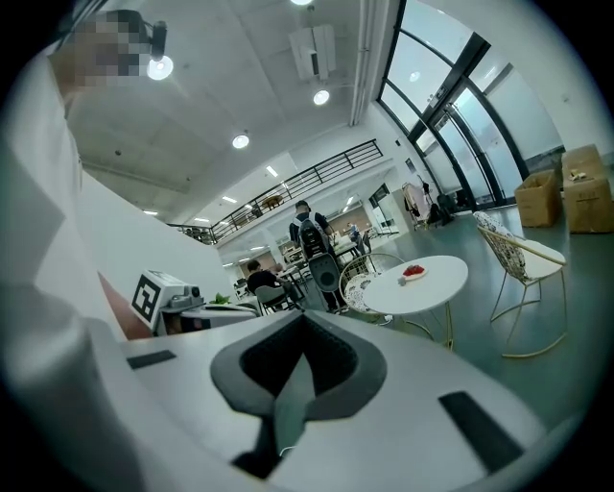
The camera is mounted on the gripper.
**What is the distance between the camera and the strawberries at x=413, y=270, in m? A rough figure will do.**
Roughly 0.60 m from the viewpoint.

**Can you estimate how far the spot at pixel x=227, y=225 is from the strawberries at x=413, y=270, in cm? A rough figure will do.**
It's about 633 cm.

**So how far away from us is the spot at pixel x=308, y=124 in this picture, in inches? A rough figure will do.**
Approximately 171 in.

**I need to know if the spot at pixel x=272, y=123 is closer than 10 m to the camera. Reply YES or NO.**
YES

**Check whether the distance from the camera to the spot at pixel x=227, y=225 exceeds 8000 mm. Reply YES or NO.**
NO

